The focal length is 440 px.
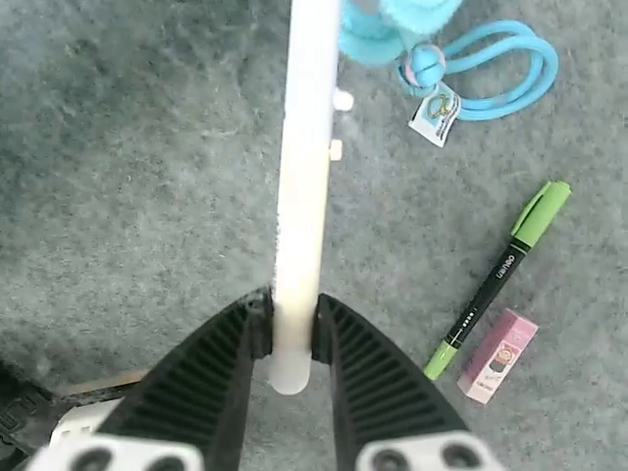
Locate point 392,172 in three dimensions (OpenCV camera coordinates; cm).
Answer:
(3.9, -3.6, 25.0)

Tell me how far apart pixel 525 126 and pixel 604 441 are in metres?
0.236

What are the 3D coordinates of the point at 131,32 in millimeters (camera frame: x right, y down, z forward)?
(-94, -99, 216)

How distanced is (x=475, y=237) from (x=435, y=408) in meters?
0.195

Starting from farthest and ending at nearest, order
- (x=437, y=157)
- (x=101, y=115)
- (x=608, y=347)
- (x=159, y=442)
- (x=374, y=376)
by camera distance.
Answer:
(x=608, y=347) > (x=437, y=157) > (x=101, y=115) > (x=374, y=376) > (x=159, y=442)

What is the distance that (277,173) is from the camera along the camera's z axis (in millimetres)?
241

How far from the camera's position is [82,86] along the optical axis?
0.720 feet

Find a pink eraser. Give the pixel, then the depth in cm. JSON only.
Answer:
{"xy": [497, 355], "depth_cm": 27.1}

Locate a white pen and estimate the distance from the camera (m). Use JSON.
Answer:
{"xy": [302, 148], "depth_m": 0.114}

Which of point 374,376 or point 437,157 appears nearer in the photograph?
point 374,376

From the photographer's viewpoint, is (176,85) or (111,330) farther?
(111,330)

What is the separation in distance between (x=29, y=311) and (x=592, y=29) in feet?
1.143

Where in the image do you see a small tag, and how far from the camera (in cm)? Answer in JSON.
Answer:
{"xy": [437, 111], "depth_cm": 24.4}

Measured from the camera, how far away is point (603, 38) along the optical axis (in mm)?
248

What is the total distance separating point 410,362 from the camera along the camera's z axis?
10.1 cm

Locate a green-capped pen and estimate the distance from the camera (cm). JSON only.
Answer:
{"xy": [495, 281], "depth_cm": 26.5}

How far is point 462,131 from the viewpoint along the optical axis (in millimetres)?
249

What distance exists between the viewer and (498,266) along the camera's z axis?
10.42 inches

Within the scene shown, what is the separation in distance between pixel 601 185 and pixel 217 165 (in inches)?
8.92

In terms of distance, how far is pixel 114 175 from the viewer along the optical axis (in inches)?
9.12

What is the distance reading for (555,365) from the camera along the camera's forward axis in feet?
0.966
